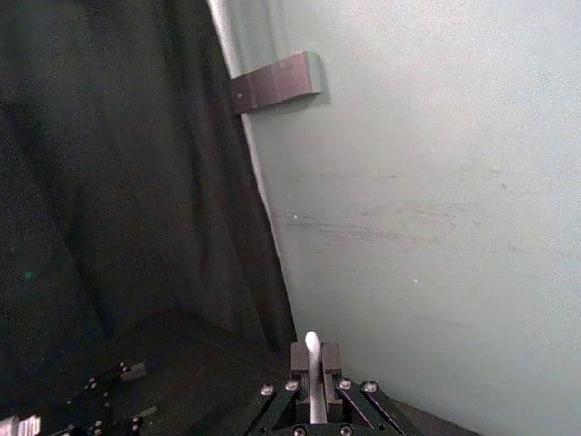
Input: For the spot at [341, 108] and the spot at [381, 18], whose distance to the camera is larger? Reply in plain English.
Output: The farther one is the spot at [341, 108].
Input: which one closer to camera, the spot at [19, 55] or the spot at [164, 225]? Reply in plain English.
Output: I'd say the spot at [19, 55].
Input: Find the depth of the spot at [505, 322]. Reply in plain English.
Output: About 68.4cm from the camera.
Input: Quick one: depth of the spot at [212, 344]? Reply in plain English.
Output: Approximately 76.5cm.
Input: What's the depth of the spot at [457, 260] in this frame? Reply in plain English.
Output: Estimated at 70.9cm.
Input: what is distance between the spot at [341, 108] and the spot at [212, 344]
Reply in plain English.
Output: Just about 58.0cm.
